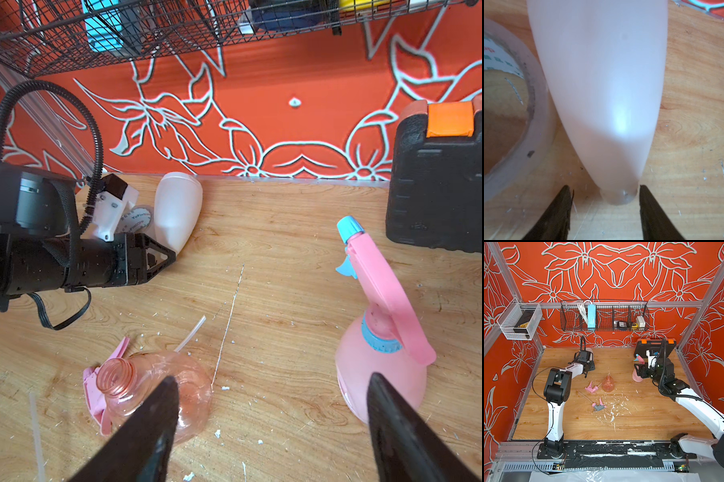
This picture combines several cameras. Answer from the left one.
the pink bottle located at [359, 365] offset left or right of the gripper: Right by 6.7 cm.
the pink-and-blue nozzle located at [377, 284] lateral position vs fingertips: Right by 6.1 cm.
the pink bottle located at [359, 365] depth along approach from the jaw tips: 8.9 cm.
